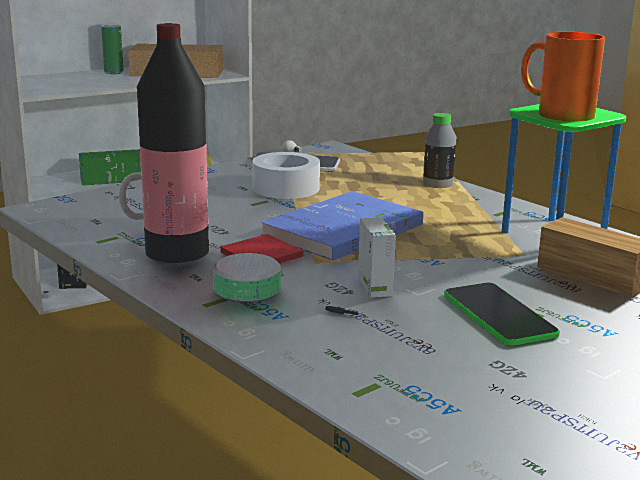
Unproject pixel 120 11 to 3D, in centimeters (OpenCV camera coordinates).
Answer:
(-56.2, -64.4, 264.6)

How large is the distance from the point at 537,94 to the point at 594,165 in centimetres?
273.8

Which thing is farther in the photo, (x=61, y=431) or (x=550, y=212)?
(x=61, y=431)

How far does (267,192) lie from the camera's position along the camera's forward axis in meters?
1.54

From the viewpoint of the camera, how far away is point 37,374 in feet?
7.21

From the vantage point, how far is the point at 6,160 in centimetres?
253.2

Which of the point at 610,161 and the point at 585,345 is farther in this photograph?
the point at 610,161

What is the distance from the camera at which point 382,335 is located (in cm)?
107.7

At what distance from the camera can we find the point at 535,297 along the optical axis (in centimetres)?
118.4

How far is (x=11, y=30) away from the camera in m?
2.24

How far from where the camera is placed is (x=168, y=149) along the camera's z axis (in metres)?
1.21

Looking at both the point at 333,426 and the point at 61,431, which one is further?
the point at 61,431

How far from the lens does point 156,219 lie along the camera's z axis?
1254 millimetres

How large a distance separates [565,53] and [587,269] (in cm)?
29.0

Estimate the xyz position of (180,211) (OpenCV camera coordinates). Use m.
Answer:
(-0.185, -0.038, 1.246)

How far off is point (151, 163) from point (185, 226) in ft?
0.31

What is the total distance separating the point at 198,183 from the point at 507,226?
0.47 m
